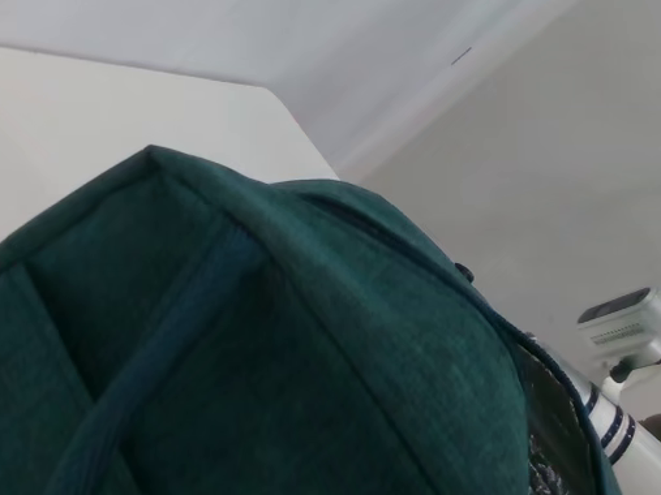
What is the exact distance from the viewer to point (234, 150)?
697 millimetres

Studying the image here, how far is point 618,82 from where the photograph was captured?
1.548 m

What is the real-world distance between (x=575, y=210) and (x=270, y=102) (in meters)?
0.937

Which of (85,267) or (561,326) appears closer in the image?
(85,267)

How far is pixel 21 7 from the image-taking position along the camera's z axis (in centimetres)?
48.0

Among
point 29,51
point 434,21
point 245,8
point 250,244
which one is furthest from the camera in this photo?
point 434,21

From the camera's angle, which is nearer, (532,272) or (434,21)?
(434,21)

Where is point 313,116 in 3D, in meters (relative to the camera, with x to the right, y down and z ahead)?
(-0.023, -0.180, 1.081)

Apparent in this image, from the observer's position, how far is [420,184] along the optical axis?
1693 millimetres

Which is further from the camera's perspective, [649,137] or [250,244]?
[649,137]

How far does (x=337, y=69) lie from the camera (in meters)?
0.959

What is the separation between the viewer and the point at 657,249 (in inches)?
62.06

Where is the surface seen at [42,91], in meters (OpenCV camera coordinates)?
(-0.188, -0.102, 0.513)

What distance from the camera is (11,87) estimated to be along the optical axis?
1.604ft

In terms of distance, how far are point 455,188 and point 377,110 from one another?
0.454 meters

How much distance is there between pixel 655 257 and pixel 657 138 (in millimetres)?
229

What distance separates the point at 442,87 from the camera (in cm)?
144.6

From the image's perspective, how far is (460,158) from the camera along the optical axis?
166.1 cm

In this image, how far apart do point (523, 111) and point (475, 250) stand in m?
0.301

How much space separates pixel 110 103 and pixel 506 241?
1207 mm

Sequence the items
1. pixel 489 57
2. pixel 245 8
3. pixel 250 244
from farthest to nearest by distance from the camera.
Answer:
pixel 489 57
pixel 245 8
pixel 250 244

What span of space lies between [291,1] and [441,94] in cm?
81.5

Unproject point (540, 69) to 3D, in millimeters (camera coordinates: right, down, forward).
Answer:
(414, -353, 1589)
